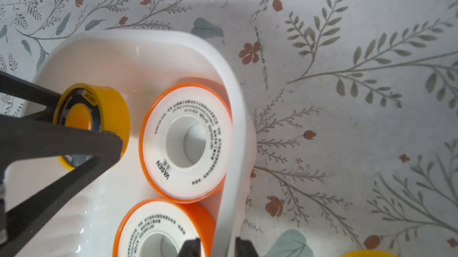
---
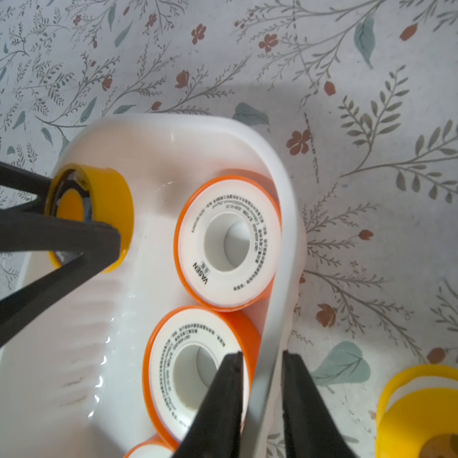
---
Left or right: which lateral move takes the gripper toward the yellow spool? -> right
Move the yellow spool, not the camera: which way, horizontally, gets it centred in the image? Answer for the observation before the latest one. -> right
